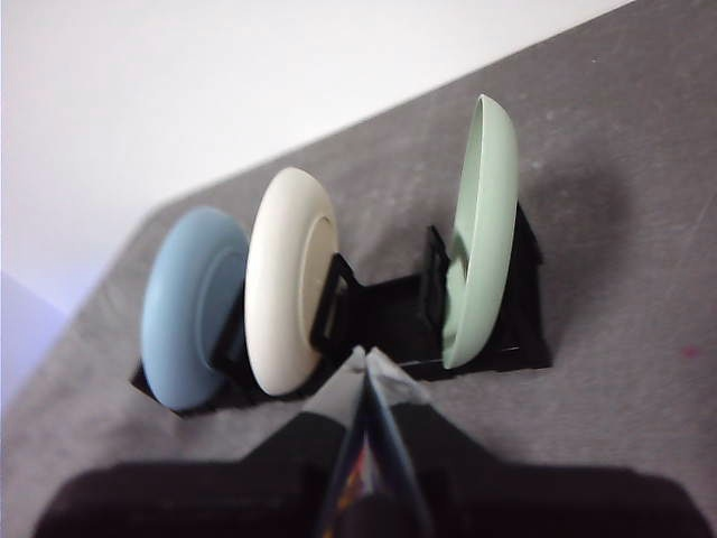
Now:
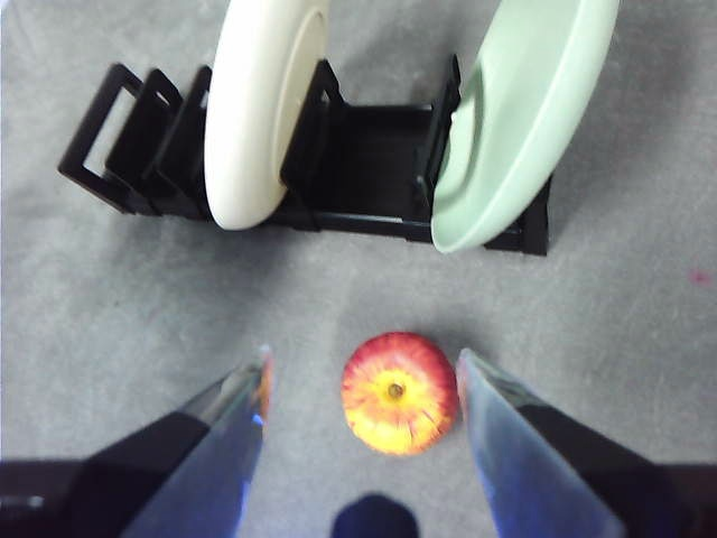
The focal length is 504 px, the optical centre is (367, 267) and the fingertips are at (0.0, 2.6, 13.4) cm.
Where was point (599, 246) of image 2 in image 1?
[595, 347]
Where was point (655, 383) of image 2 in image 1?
[683, 457]
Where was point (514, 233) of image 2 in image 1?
[513, 350]
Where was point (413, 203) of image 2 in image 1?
[427, 346]
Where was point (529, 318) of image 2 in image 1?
[550, 425]
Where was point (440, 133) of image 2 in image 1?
[435, 285]
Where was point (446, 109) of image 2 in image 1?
[435, 266]
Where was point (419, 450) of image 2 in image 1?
out of view
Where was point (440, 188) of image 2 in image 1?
[447, 329]
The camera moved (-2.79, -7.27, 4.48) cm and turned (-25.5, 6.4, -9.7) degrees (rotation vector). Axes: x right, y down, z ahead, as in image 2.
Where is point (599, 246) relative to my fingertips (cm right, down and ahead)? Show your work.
Match in image 1: (595, 347)
Lens distortion: small
Without the rotation = (595, 347) rotated by (25.5, -6.4, 9.7) degrees = (535, 153)
Shift in y = 153 - 246 = -93 px
Pixels from centre = 153 - 267 = -114 px
Depth = (focal length × move down - pixels from centre × move ahead) / shift = (504 × (-7.27) - (-114) × 4.48) / (-93) = (-3664.08 - (-510.72)) / (-93) = -3153.36 / (-93) = 33.9 cm
Right of the camera = (x - centre x) × depth / focal length = (599 - 367) × 33.9 / 504 = 15.6 cm
Down from the camera = (y - centre y) × depth / focal length = (246 - 267) × 33.9 / 504 = -1.4 cm
Offset = (right, down, depth) - fingertips = (15.6, -1.4, 33.9) - (0.0, 2.6, 13.4) = (15.6, -4.0, 20.5) cm
Would the fingertips close on that exact spot? no
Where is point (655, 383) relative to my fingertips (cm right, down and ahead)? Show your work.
Match in image 1: (683, 457)
Lens distortion: small
Without the rotation = (683, 457) rotated by (25.5, -6.4, 9.7) degrees = (575, 260)
Shift in y = 260 - 383 = -123 px
Pixels from centre = 260 - 267 = -7 px
Depth = (focal length × move down - pixels from centre × move ahead) / shift = (504 × (-7.27) - (-7) × 4.48) / (-123) = (-3664.08 - (-31.36)) / (-123) = -3632.72 / (-123) = 29.5 cm
Right of the camera = (x - centre x) × depth / focal length = (655 - 367) × 29.5 / 504 = 16.9 cm
Down from the camera = (y - centre y) × depth / focal length = (383 - 267) × 29.5 / 504 = 6.8 cm
Offset = (right, down, depth) - fingertips = (16.9, 6.8, 29.5) - (0.0, 2.6, 13.4) = (16.9, 4.2, 16.1) cm
Would the fingertips close on that exact spot? no
